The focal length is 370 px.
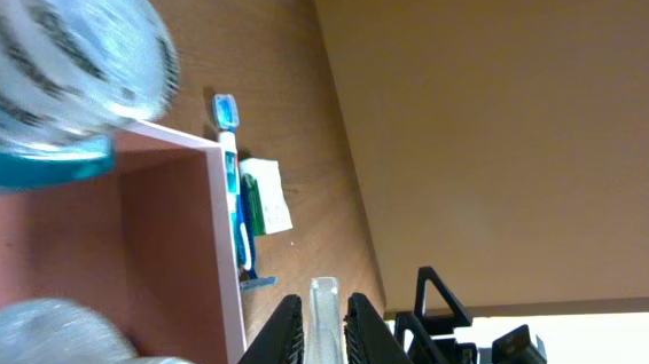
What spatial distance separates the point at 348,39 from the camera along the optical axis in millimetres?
883

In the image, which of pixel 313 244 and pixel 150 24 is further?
pixel 313 244

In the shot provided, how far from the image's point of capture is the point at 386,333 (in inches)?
2.80

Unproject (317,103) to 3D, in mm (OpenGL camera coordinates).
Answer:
(-15, 156, -743)

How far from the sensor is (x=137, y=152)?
0.233m

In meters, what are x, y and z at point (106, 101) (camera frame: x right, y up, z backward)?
(-0.041, 0.015, -0.069)

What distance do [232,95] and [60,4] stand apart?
15.74 inches

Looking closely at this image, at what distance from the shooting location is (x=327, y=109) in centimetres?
79.4

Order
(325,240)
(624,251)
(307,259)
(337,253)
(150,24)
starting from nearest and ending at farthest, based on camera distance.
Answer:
(150,24) → (307,259) → (325,240) → (337,253) → (624,251)

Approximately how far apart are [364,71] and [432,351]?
0.696 metres

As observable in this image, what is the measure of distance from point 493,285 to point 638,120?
446 mm

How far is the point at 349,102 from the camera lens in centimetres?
90.3

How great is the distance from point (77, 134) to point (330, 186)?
0.648m

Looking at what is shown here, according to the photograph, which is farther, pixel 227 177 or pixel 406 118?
pixel 406 118

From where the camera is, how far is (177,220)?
10.29 inches

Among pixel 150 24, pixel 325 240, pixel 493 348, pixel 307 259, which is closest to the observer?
pixel 150 24

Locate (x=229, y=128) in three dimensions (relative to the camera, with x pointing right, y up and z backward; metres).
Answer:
(-0.103, 0.058, -0.410)

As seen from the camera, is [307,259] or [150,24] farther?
[307,259]

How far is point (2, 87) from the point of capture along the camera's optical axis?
65 millimetres

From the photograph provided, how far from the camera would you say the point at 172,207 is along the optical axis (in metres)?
0.261

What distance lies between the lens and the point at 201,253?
260 mm

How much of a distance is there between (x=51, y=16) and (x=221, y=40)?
0.424 meters
